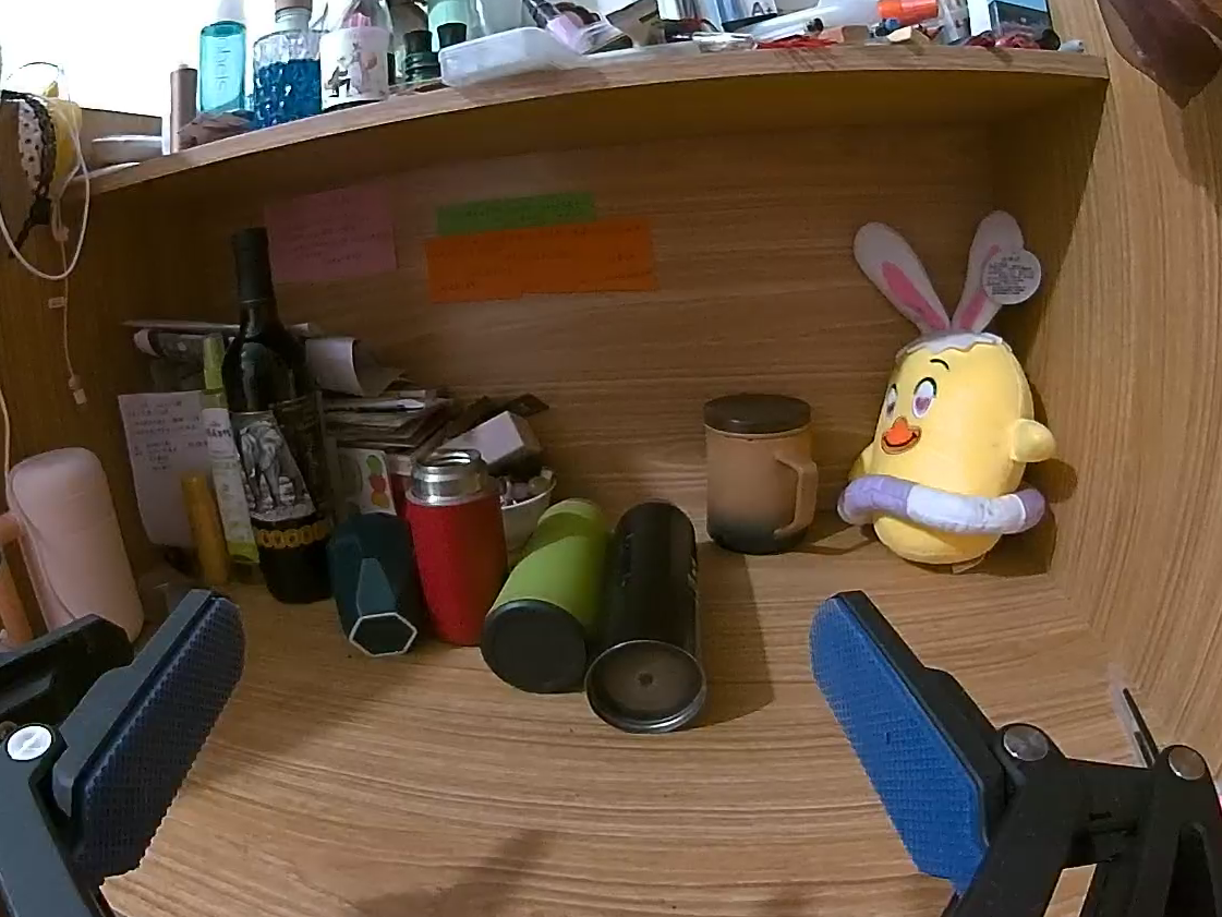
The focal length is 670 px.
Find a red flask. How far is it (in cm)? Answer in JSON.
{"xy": [449, 505], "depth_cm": 41.4}
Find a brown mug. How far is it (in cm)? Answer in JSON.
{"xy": [758, 436], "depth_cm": 49.2}
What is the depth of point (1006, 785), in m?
0.056
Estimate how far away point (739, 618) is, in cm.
43.4
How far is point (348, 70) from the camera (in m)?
0.400
